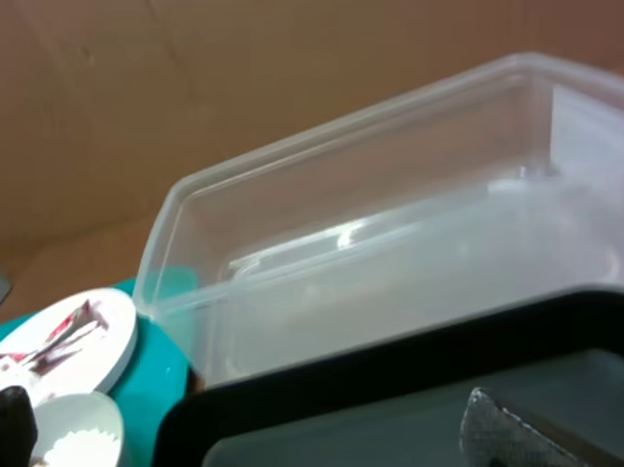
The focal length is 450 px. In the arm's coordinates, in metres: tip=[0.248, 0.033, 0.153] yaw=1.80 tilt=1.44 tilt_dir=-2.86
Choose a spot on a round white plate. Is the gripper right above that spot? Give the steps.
Round white plate: at (86, 373)
Where the gripper would land: below the image
Offset right in the image ≈ -0.213 m
Offset up in the image ≈ 0.206 m
Image right, in the arm's axes = (cos(yaw), sin(yaw)) = (cos(1.80), sin(1.80)) = (-0.227, 0.974)
Image up, in the arm's axes = (-sin(yaw), cos(yaw)) = (-0.974, -0.227)
Move = offset right * image right + offset up * image up = -0.213 * (-0.227, 0.974) + 0.206 * (-0.974, -0.227) = (-0.152, -0.254) m
Goal = tip + move = (0.248, 0.033) + (-0.152, -0.254) = (0.096, -0.221) m
Distance to move = sqrt((-0.152)^2 + (-0.254)^2) = 0.296 m
Lined up (within 0.02 m)? 0.296 >= 0.02, so no
